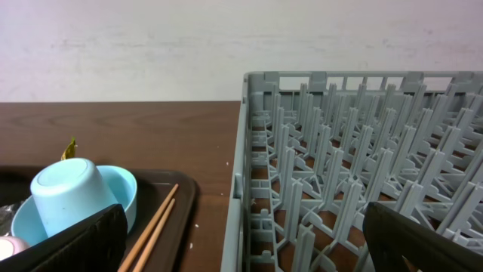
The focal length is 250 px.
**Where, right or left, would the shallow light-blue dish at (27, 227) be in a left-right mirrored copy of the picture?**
Right

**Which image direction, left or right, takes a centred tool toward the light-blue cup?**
Left

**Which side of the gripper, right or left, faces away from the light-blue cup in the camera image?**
Right

